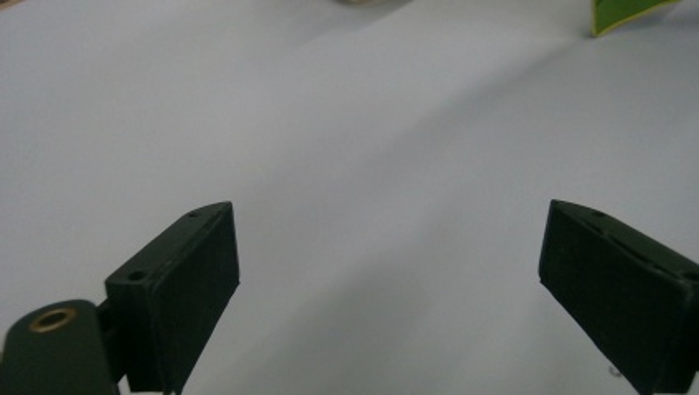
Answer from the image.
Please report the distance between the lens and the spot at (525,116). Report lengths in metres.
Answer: 0.183 metres.
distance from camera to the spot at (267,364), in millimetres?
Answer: 133 millimetres.
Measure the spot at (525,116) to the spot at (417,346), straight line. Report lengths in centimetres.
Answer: 12.8 centimetres.
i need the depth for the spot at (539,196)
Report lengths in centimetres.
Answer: 15.9 centimetres.
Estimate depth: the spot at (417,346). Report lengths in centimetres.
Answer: 13.2 centimetres.
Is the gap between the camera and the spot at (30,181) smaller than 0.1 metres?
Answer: No.
